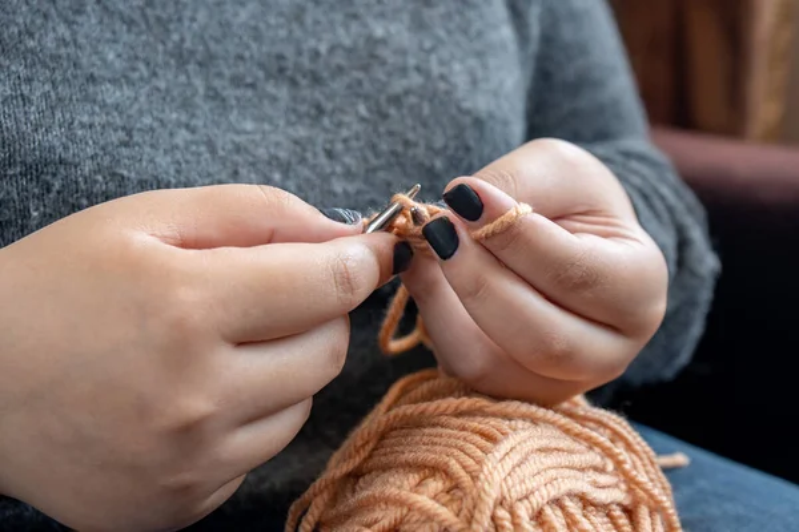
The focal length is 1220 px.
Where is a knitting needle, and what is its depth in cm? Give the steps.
Location: (390, 212)
Endpoints: (365, 232), (421, 185)
Size in pixels = sqrt((421 - 365)**2 + (232 - 185)**2) = 73 px
Actual size ~ 2.6 cm
Distance = focal length * actual size / size in pixels = 1220 * 2.6 / 73 = 43.5 cm
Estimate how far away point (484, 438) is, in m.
0.428
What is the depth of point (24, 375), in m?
0.389
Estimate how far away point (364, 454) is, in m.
0.443
